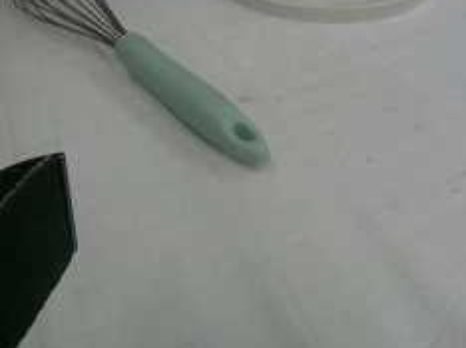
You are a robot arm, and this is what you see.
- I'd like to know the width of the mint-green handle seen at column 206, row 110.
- 23 mm
